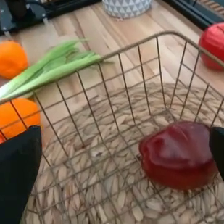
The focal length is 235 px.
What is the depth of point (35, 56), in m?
0.54
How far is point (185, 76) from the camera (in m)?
0.43
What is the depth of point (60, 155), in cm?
35.1
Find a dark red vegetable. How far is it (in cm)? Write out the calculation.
Position in the image: (178, 154)
Endpoints: (171, 124), (183, 190)
Apparent size = √((183 − 171)² + (190 − 124)²) = 67 px
Actual size ≈ 7.5 cm
Distance from the camera = focal length × actual size / apparent size = 235 × 7.5 / 67 = 26.3 cm
